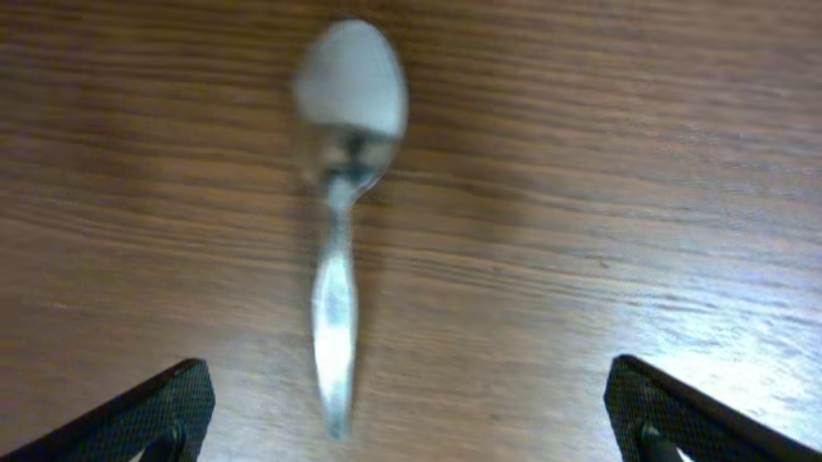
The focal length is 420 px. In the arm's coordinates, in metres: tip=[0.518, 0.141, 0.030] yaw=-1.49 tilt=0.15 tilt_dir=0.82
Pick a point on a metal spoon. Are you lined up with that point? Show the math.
Metal spoon: pixel (349, 82)
Spot straight below the gripper: (420, 303)
Error right in the picture ≈ -0.019 m
Error up in the picture ≈ 0.064 m
Picture right, in the arm's axes = (cos(yaw), sin(yaw)) = (cos(-1.49), sin(-1.49)) = (0.081, -0.997)
Picture up, in the arm's axes = (-sin(yaw), cos(yaw)) = (0.997, 0.081)
Move = error right × picture right + error up × picture up = -0.019 × (0.081, -0.997) + 0.064 × (0.997, 0.081) = (0.062, 0.024) m
Goal = tip + move = (0.518, 0.141) + (0.062, 0.024) = (0.580, 0.165) m
Distance to move = √(0.062² + 0.024²) = 0.066 m
Lined up (within 0.02 m)? 0.066 ≥ 0.02, so no
